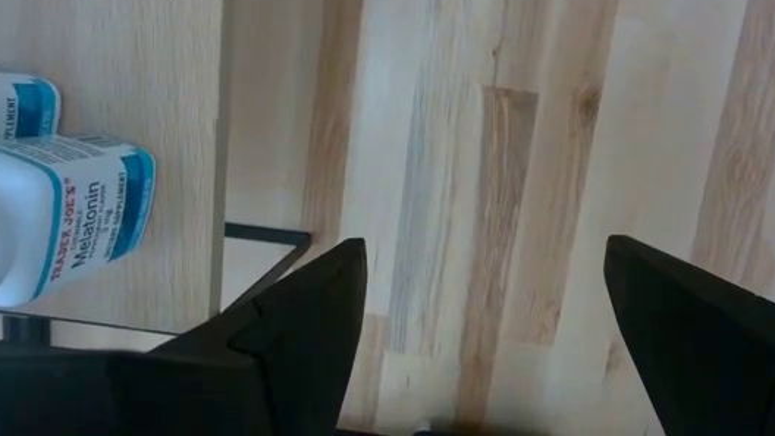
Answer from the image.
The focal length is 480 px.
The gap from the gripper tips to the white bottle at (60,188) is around 14 centimetres.
